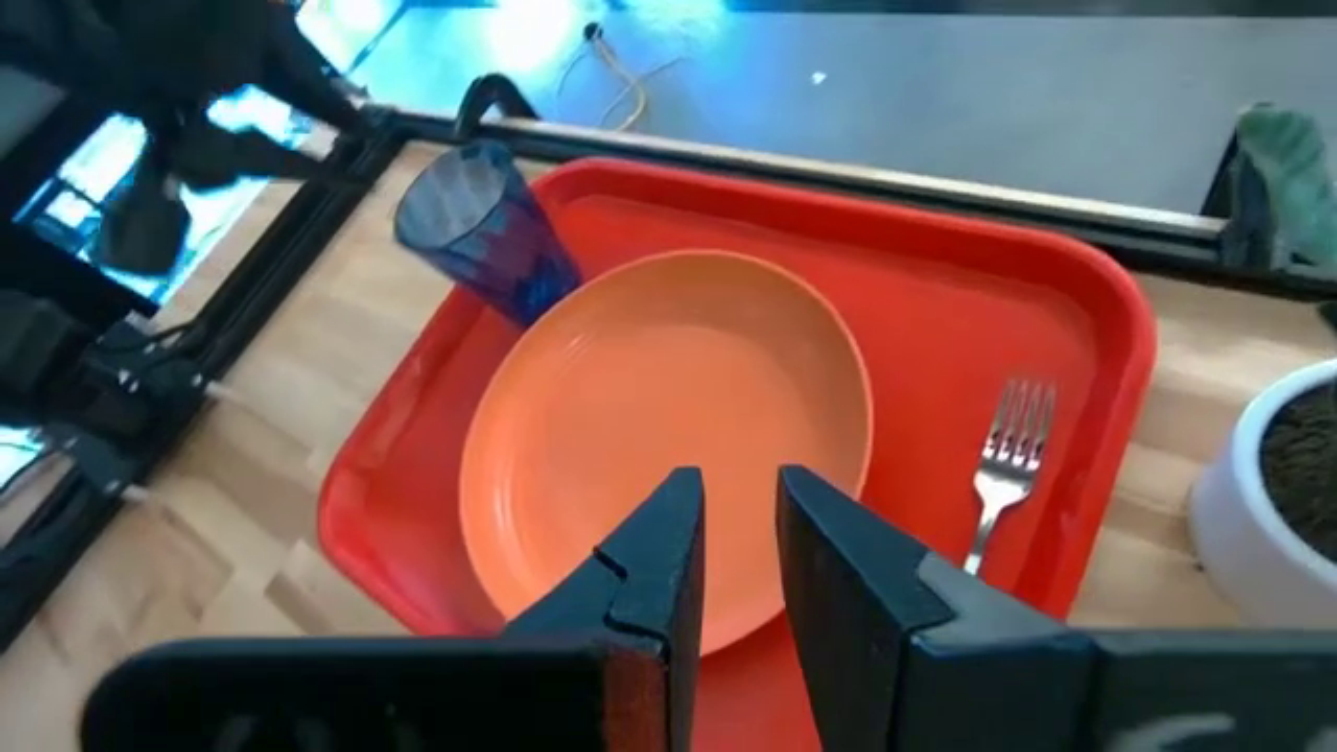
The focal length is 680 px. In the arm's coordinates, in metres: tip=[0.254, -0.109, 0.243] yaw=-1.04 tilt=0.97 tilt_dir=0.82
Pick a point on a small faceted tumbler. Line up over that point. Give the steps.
Small faceted tumbler: at (471, 220)
Spot straight below the gripper: (923, 688)
Gap right in the image ≈ -0.221 m
Gap up in the image ≈ 0.278 m
Image right, in the arm's axes = (cos(yaw), sin(yaw)) = (cos(-1.04), sin(-1.04)) = (0.506, -0.862)
Image up, in the arm's axes = (-sin(yaw), cos(yaw)) = (0.862, 0.506)
Move = gap right * image right + gap up * image up = -0.221 * (0.506, -0.862) + 0.278 * (0.862, 0.506) = (0.128, 0.331) m
Goal = tip + move = (0.254, -0.109) + (0.128, 0.331) = (0.382, 0.222) m
Length of the move = sqrt(0.128^2 + 0.331^2) = 0.355 m
Lined up to begin with (within 0.02 m)? 0.355 >= 0.02, so no
